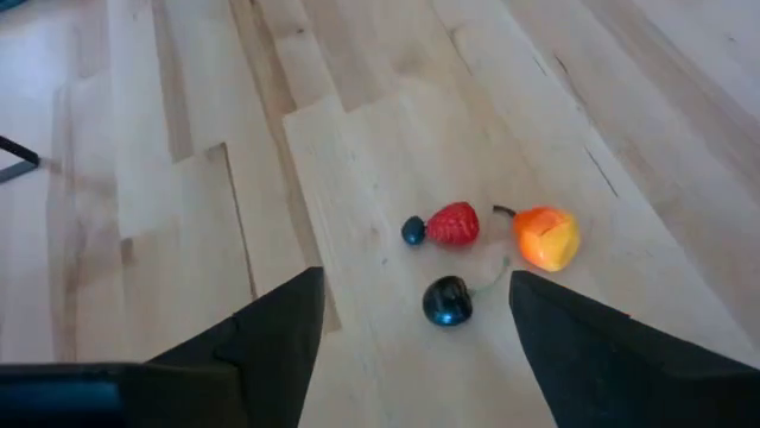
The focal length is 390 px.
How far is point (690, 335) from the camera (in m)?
0.177
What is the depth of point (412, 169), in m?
0.238
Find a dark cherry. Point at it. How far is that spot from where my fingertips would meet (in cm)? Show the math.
Where the fingertips would meet: pixel (419, 285), depth ~ 11.0 cm
Dark cherry: pixel (448, 301), depth ~ 18.7 cm
Ahead = object depth - fingertip depth = 18.7 - 11.0 = 7.7 cm
Right of the fingertips ~ 2.1 cm
Down from the fingertips ~ 2.2 cm
Straight-line distance = sqrt(ahead**2 + right**2 + down**2) = sqrt(7.7**2 + 2.1**2 + 2.2**2) = 8.3 cm
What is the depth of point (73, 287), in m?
0.255
